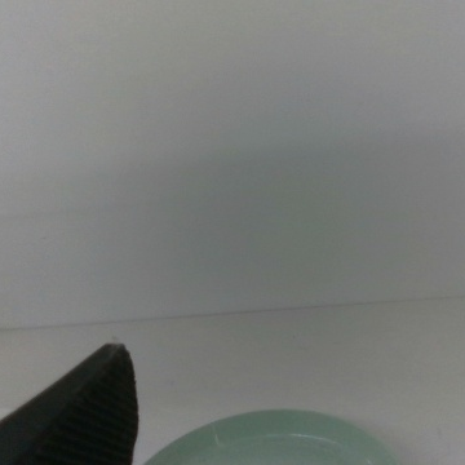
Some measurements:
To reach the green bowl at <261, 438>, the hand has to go left.
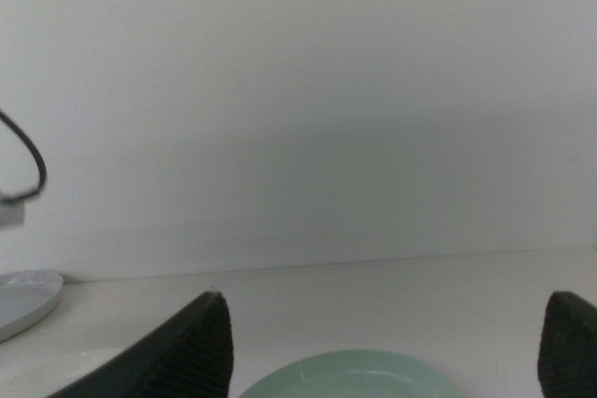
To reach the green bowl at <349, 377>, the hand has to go left.
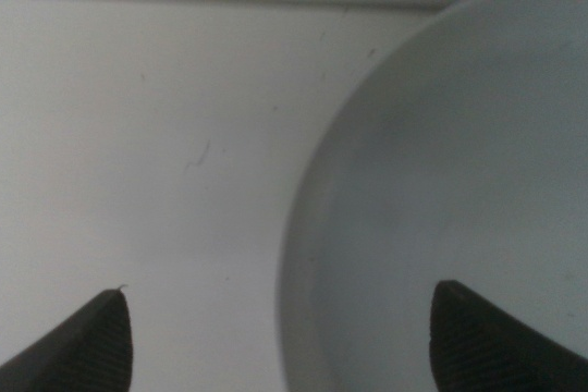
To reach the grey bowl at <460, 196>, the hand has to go right.
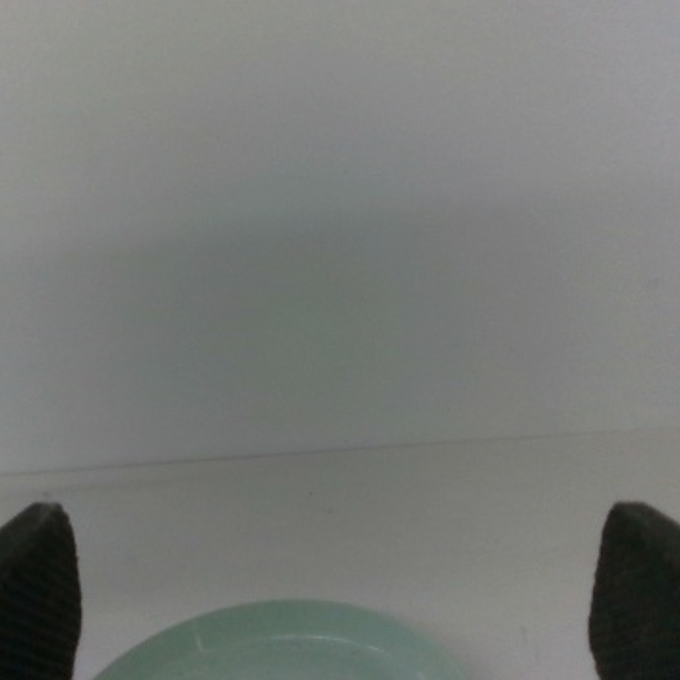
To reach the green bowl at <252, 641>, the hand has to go left.
